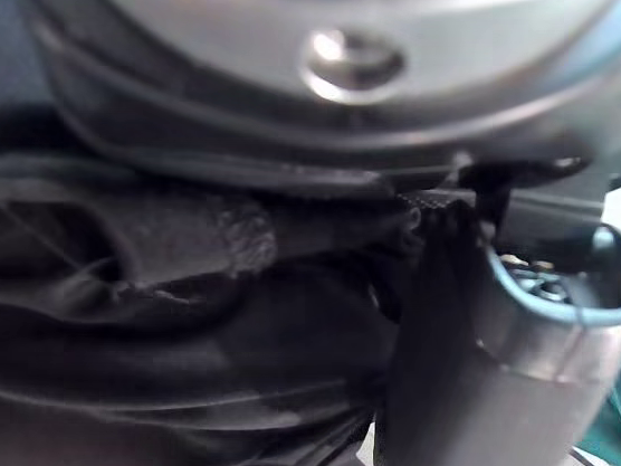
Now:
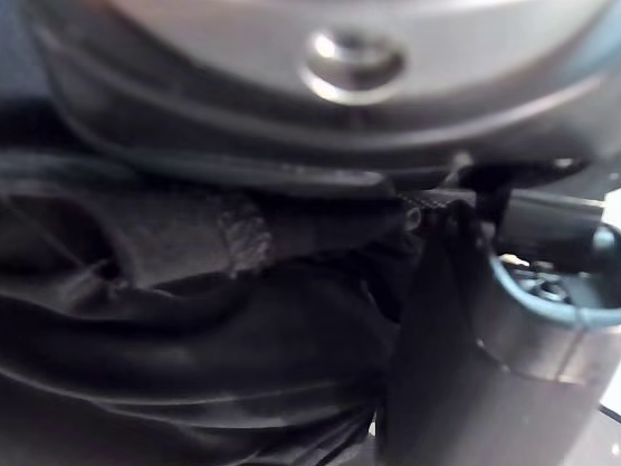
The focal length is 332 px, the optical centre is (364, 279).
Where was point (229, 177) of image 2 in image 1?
on the gripper
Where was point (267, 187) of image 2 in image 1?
on the gripper
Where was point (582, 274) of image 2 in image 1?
on the gripper
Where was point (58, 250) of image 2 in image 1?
on the gripper
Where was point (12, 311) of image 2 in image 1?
moved
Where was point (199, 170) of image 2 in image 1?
on the gripper
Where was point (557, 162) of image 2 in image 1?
on the gripper
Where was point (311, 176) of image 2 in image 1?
on the gripper
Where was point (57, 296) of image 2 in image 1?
on the gripper
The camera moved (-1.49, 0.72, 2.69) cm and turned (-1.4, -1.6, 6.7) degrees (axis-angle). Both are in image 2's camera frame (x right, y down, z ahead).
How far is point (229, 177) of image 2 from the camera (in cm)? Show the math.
Same point in image 1: it moves with the camera, so can't triangulate
Depth ≈ 6.1 cm
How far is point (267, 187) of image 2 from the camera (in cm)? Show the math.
Same point in image 1: it moves with the camera, so can't triangulate
Depth ≈ 6.4 cm
